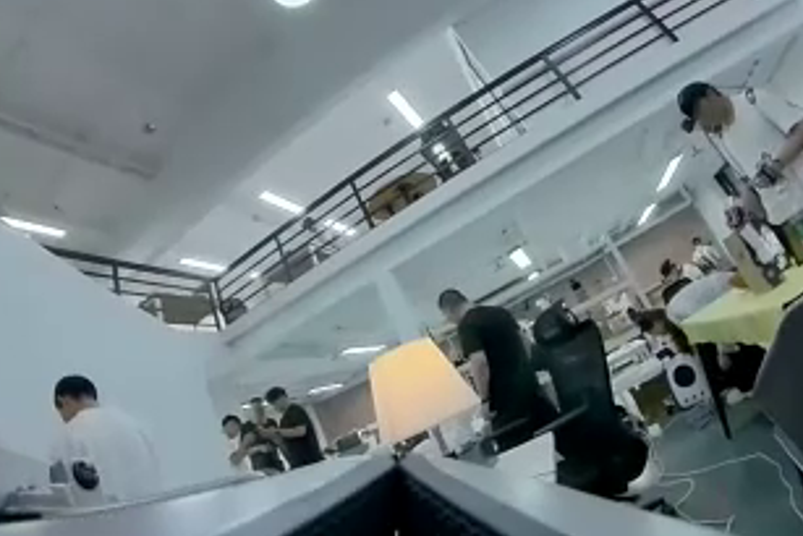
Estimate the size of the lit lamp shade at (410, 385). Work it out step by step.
Physical size ≈ 16.8 cm
Edge pixels: (392, 348), (432, 427)
Size in the image = √((432 - 392)² + (427 - 348)²) = 89 px
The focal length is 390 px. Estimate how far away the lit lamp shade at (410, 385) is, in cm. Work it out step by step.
Distance from the camera = focal length · physical size / size in the image = 390 · 16.8 / 89 = 73.6 cm
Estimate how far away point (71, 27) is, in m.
3.335
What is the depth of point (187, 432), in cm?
216.5
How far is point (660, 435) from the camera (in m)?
2.483
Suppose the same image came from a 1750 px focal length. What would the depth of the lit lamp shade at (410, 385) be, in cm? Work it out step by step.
Distance from the camera = focal length · physical size / size in the image = 1750 · 16.8 / 89 = 330.3 cm
